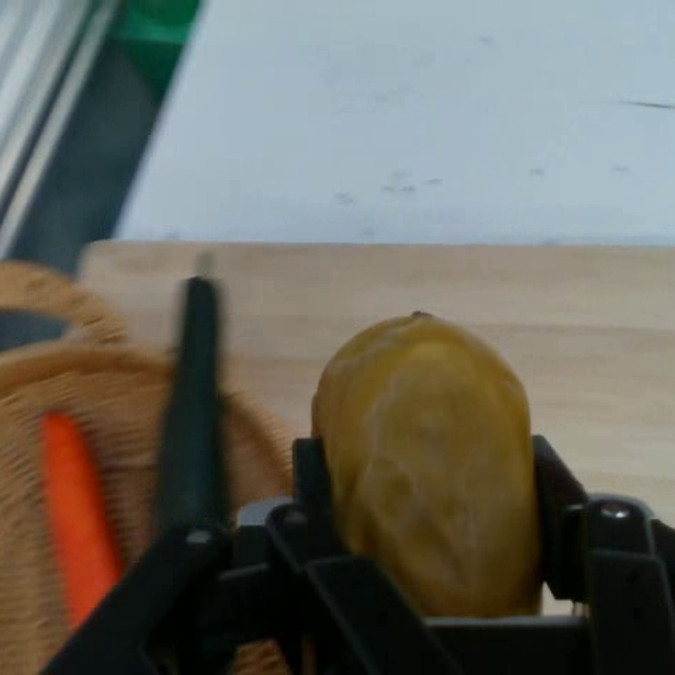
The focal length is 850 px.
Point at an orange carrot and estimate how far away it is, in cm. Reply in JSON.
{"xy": [76, 513], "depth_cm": 41.1}
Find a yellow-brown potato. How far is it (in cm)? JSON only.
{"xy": [425, 456], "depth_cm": 15.4}
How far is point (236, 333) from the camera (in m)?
0.48
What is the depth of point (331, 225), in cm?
50.3
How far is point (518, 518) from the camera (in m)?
0.15
